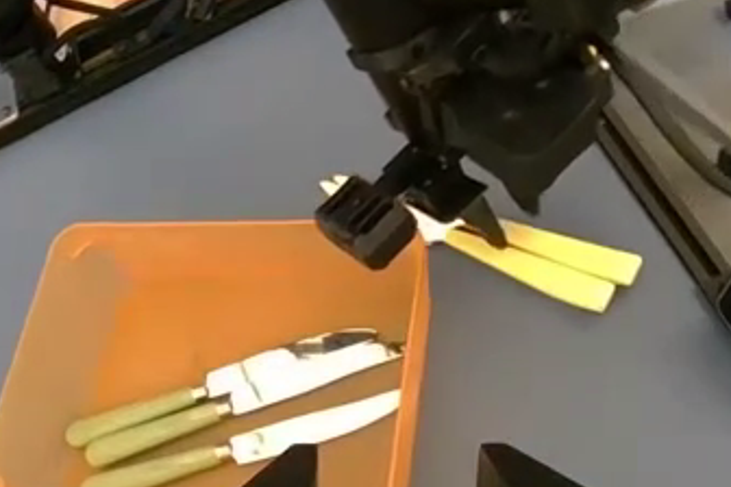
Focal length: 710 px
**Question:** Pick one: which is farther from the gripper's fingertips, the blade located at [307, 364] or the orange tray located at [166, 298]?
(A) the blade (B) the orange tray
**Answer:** (B)

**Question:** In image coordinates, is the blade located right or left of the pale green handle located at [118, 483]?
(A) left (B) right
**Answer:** (B)

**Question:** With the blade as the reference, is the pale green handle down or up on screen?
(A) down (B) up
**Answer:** (A)

